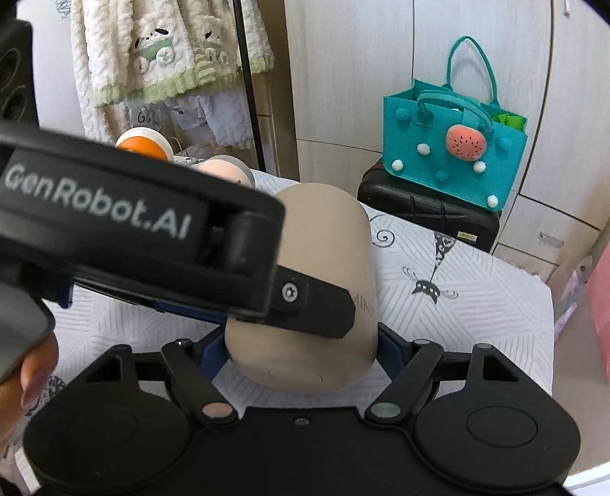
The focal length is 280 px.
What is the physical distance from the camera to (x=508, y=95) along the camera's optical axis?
448mm

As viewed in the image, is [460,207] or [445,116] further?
[460,207]

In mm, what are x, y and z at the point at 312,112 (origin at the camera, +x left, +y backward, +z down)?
(-41, -751, -451)

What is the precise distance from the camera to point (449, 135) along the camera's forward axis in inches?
16.76

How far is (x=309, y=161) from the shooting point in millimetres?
883

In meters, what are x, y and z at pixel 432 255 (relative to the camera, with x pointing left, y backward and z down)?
(-0.114, -0.222, -0.009)

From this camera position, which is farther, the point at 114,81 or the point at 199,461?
the point at 114,81

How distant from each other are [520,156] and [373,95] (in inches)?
16.27

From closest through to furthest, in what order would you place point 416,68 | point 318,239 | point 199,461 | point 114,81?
point 199,461, point 318,239, point 114,81, point 416,68

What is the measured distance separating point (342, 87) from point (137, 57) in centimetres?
54.3

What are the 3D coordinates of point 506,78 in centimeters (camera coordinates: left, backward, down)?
(-49.2, -42.1, -44.1)

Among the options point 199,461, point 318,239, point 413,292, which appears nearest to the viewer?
point 199,461

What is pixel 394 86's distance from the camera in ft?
1.935

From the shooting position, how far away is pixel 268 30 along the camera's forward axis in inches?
25.84

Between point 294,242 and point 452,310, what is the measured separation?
13.7cm

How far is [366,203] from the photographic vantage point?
0.642m

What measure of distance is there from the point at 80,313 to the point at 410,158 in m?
0.618

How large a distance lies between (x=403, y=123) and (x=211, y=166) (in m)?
0.434

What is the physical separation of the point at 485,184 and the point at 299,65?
581 millimetres

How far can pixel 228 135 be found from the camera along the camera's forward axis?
90.5 cm

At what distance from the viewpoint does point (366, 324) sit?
0.366 feet

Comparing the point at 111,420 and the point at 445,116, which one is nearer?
the point at 111,420

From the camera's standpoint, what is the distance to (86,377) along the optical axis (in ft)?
0.197
